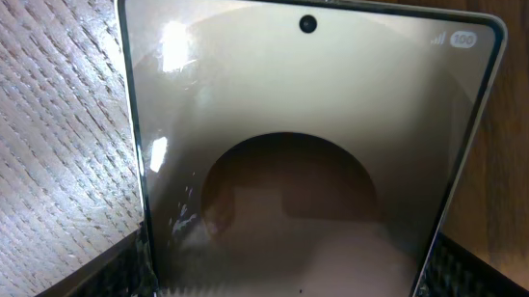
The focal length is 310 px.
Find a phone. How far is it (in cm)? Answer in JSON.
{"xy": [308, 96], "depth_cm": 7.3}
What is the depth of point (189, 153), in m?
0.08
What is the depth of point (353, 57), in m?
0.07
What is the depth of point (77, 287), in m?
0.06
